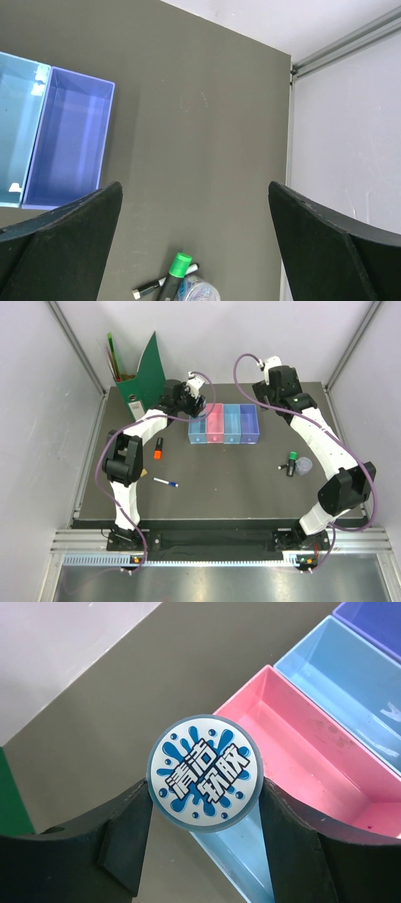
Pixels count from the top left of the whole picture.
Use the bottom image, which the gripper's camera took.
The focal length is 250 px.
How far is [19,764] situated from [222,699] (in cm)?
27.1

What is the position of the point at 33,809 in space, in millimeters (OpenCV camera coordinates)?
(-208, 69, 295)

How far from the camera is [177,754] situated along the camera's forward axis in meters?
0.132

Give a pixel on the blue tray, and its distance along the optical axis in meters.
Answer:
[251, 853], 0.251 meters

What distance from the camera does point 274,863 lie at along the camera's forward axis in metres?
0.111

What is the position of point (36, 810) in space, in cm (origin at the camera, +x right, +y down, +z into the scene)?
(-20.3, 7.0, 29.4)

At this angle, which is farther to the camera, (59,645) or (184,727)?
(59,645)

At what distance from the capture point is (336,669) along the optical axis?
0.855ft

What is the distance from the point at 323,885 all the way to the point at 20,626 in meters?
0.314

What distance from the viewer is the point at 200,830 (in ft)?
0.415

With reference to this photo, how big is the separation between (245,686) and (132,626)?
0.657ft

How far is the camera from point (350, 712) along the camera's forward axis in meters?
0.267

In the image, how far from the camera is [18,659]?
256mm

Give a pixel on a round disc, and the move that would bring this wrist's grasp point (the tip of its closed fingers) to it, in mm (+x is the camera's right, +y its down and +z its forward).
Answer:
(205, 771), offset (0, -9, -20)

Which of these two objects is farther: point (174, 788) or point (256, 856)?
point (256, 856)

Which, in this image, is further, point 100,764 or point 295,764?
point 100,764

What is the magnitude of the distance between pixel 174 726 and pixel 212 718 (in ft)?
0.069

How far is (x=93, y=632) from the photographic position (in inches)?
11.55

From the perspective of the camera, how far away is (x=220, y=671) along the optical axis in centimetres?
30.2
